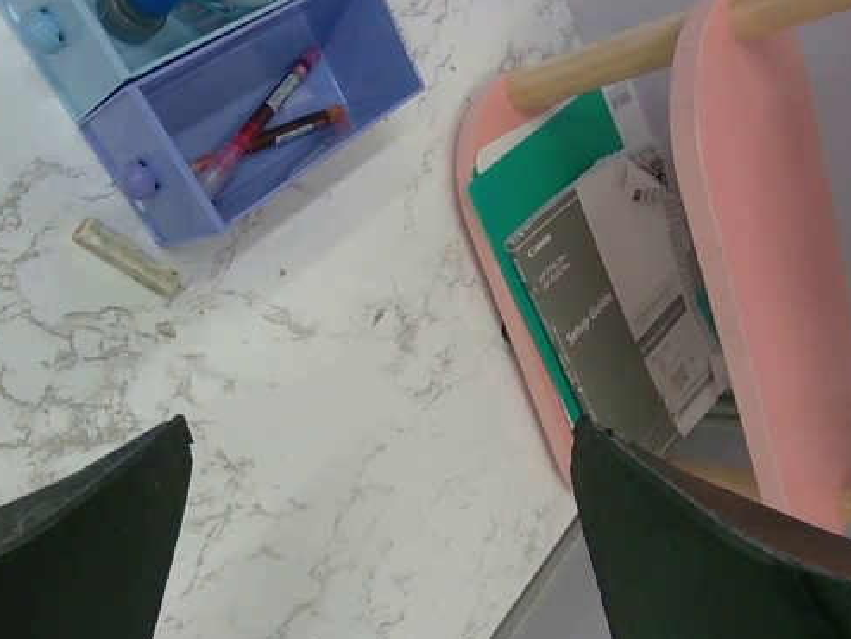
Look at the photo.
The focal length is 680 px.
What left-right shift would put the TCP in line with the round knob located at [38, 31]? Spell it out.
left fifteen centimetres
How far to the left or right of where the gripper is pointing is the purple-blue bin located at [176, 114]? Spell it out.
left eleven centimetres
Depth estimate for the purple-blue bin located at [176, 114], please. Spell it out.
thirty-seven centimetres
